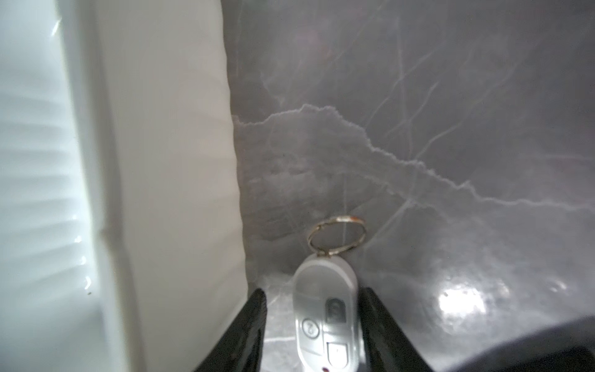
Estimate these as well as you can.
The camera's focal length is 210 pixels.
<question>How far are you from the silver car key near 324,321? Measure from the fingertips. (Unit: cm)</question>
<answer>1.2 cm</answer>
